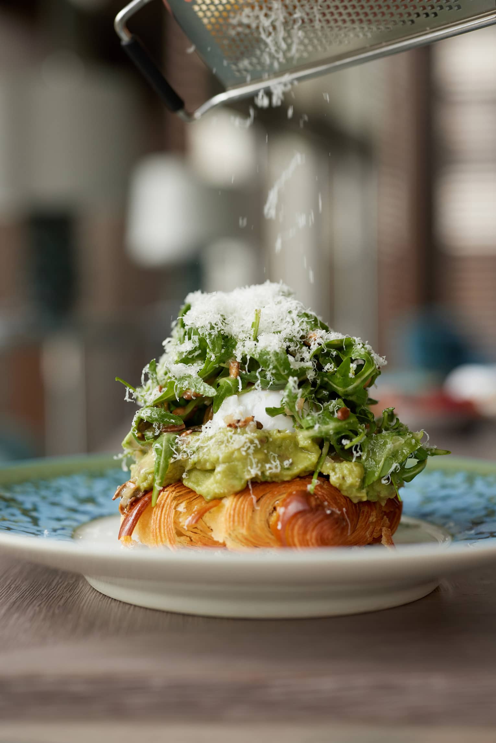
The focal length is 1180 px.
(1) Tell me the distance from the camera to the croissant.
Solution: About 43.9 cm
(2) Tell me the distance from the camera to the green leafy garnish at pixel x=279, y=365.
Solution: About 47.0 cm
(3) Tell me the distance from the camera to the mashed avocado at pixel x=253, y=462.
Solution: About 44.9 cm
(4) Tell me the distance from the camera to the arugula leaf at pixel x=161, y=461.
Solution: About 45.7 cm
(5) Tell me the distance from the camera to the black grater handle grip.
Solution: About 54.3 cm
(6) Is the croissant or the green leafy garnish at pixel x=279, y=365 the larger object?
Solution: The green leafy garnish
